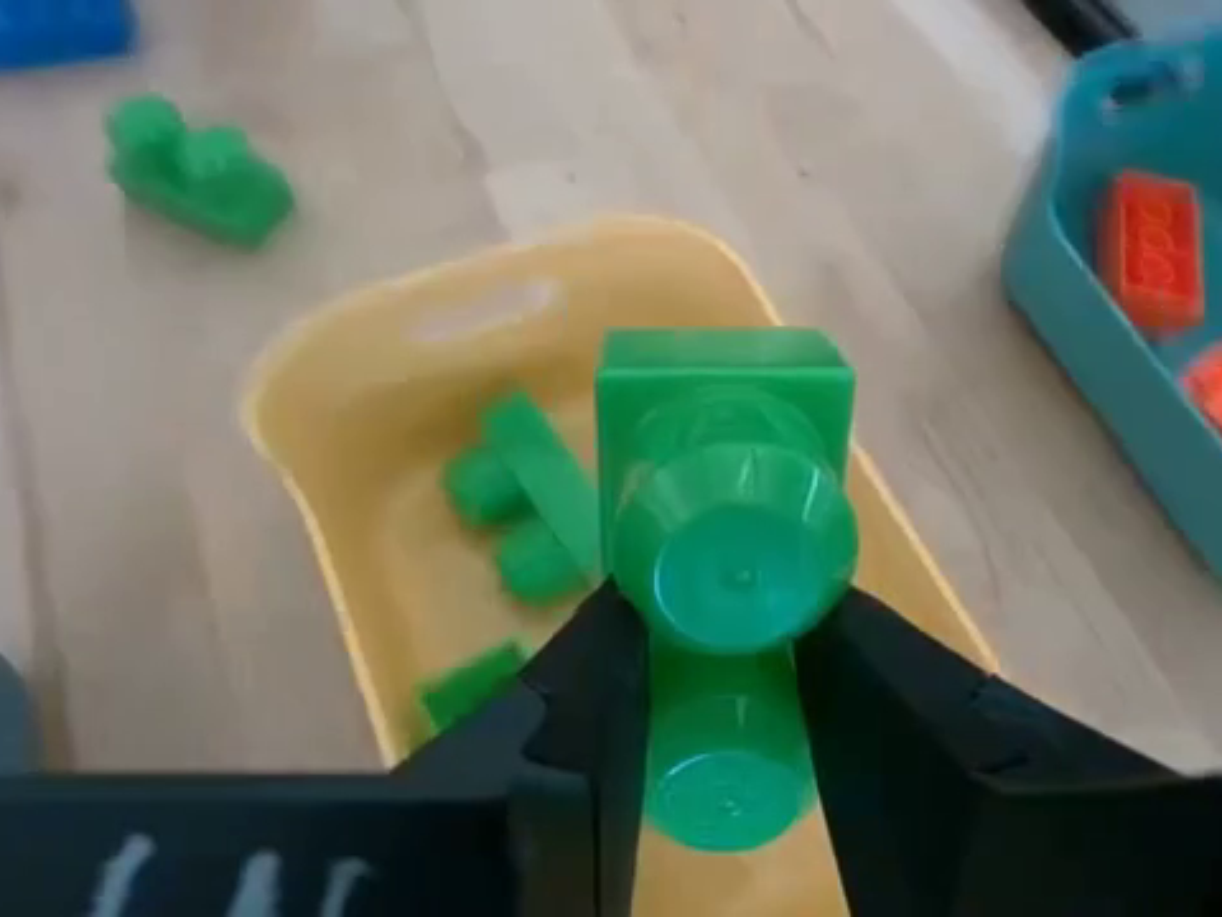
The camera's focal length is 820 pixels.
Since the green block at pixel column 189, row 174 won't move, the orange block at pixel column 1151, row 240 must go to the left in the image to meet it.
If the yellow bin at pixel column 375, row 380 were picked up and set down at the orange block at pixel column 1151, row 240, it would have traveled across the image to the right.
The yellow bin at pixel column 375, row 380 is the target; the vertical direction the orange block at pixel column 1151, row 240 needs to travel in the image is down.
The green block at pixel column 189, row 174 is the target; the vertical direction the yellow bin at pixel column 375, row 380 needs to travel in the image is up.
